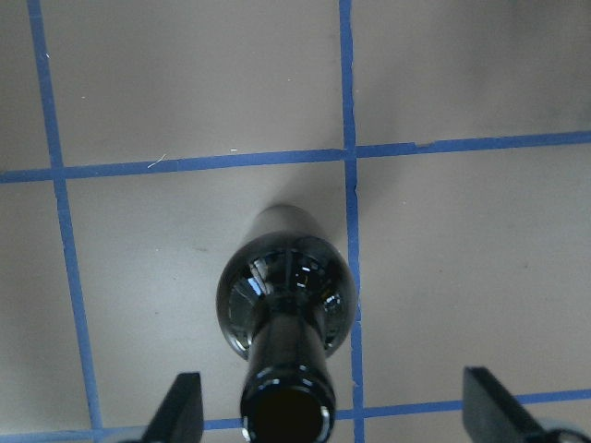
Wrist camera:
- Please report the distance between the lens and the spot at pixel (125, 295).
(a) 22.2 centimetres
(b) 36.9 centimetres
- (b) 36.9 centimetres
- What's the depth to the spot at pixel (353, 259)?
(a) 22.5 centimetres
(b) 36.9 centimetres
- (b) 36.9 centimetres
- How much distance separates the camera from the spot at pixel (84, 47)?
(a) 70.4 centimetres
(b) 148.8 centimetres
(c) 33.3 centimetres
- (c) 33.3 centimetres
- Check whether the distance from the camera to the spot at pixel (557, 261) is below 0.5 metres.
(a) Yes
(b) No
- (a) Yes
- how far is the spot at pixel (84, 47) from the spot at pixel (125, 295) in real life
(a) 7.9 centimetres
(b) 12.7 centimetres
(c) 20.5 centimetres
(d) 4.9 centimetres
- (c) 20.5 centimetres
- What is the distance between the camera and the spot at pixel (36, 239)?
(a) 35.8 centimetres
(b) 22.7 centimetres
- (a) 35.8 centimetres
